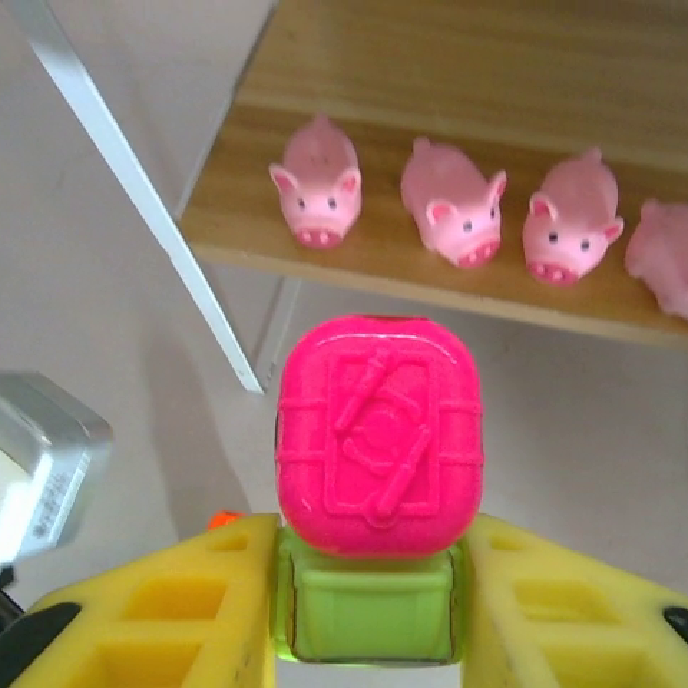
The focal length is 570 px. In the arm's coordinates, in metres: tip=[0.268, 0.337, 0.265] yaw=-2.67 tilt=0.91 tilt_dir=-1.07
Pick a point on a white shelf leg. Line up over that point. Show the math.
White shelf leg: at (73, 82)
Spot straight below the gripper: (370, 545)
Error right in the image ≈ -0.081 m
Error up in the image ≈ 0.118 m
Image right, in the arm's axes = (cos(yaw), sin(yaw)) = (cos(-2.67), sin(-2.67)) = (-0.891, -0.454)
Image up, in the arm's axes = (-sin(yaw), cos(yaw)) = (0.454, -0.891)
Move = error right × image right + error up × image up = -0.081 × (-0.891, -0.454) + 0.118 × (0.454, -0.891) = (0.126, -0.068) m
Target = tip + move = (0.268, 0.337) + (0.126, -0.068) = (0.394, 0.269) m
Length of the move = √(0.126² + (-0.068)²) = 0.143 m
Lined up before the move (within 0.02 m)? 0.143 ≥ 0.02, so no
